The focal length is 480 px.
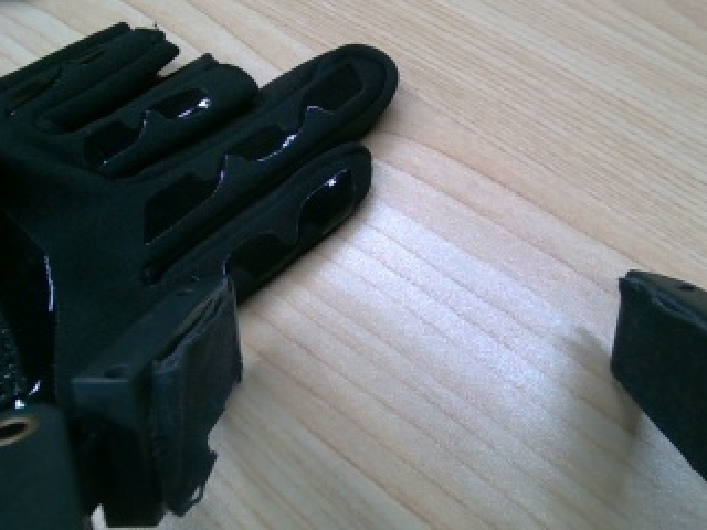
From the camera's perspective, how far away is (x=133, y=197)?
0.13 meters

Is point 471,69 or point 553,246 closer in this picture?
point 553,246

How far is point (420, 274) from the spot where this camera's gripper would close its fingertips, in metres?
0.01

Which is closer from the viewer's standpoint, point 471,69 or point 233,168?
point 233,168

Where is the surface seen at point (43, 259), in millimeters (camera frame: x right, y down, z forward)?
(-76, -1, 122)

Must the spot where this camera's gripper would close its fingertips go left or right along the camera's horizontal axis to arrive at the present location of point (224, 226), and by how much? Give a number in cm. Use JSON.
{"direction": "left", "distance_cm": 4.9}

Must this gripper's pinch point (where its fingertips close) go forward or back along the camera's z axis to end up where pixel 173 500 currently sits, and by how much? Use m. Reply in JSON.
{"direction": "back", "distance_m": 0.045}

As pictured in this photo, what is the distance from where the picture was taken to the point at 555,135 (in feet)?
0.45

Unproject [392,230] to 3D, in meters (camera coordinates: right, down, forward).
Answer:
(0.011, -0.009, 0.130)

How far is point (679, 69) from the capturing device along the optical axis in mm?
147

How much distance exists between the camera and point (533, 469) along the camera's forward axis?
0.336 ft

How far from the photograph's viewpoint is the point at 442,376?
11.2 centimetres

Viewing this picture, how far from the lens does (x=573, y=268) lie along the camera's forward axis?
0.397 ft

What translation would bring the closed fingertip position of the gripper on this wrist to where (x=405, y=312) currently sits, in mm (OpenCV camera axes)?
(-3, 5, 8)

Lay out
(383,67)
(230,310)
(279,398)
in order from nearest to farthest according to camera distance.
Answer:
(230,310) → (279,398) → (383,67)

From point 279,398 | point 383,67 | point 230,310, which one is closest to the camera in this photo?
point 230,310

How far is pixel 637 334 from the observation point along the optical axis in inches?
3.26

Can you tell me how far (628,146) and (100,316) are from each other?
0.15m

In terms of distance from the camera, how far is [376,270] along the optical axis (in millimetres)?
125

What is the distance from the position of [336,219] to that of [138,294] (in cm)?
5.1

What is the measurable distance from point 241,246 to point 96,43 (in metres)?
0.09

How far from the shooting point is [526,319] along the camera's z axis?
11.8cm

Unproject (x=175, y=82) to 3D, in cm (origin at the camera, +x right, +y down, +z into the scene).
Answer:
(-5.2, -5.4, 14.4)

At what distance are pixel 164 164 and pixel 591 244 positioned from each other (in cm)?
11.5

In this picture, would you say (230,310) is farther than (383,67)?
No
